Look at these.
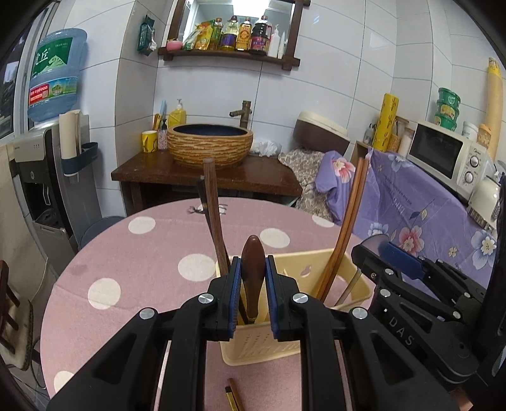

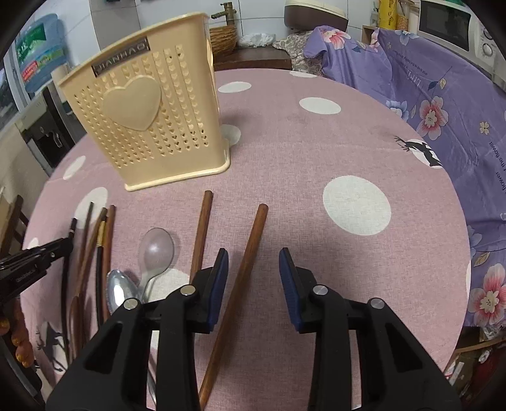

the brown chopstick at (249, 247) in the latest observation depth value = 14.5 cm
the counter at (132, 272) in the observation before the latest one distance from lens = 30.0 cm
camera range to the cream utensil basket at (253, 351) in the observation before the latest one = 17.4 cm
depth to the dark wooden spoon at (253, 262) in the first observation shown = 11.4 cm
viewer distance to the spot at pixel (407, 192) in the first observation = 67.3 cm
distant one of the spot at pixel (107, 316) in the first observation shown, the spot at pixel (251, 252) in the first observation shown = the spot at pixel (107, 316) in the first observation shown
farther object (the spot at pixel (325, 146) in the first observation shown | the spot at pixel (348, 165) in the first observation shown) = the spot at pixel (325, 146) in the first observation shown
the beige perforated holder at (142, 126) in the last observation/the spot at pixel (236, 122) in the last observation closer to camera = the beige perforated holder at (142, 126) in the last observation
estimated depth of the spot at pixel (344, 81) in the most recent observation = 51.1 cm
